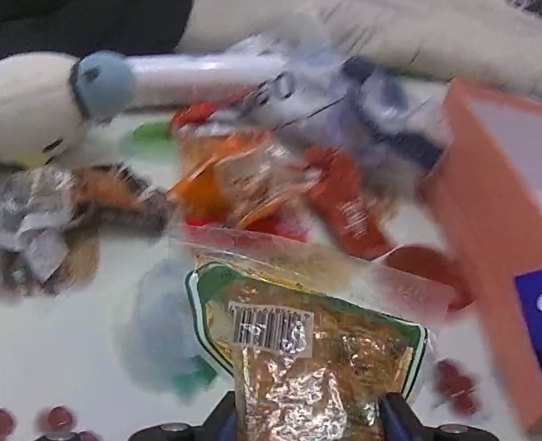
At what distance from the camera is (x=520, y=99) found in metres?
0.518

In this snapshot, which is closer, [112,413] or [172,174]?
[112,413]

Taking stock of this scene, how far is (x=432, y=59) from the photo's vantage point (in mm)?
777

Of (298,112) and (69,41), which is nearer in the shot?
(298,112)

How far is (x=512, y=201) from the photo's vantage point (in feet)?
1.232

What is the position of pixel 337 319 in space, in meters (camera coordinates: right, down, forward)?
(0.021, 0.032, 0.162)

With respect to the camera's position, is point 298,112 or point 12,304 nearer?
point 12,304

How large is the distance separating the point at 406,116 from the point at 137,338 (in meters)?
0.335

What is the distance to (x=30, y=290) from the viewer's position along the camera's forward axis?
1.190 ft

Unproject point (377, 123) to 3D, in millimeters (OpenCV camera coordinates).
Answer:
(103, -97, 495)

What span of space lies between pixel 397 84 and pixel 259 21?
268 millimetres

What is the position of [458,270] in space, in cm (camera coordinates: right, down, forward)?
(17.3, 4.3, 45.3)

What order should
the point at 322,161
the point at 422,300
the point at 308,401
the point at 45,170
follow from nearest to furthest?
the point at 308,401, the point at 45,170, the point at 422,300, the point at 322,161

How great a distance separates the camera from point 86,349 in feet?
1.083

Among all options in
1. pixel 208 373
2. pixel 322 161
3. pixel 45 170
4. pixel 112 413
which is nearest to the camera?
pixel 112 413

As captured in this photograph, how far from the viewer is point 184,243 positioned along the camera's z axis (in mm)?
426

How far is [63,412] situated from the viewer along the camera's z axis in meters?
0.288

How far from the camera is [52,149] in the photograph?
0.459 metres

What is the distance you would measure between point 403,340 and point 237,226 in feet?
0.833

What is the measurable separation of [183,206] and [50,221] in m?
0.125

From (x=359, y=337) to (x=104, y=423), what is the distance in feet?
0.665

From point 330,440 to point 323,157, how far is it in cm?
38.2

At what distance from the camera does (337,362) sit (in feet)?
0.494
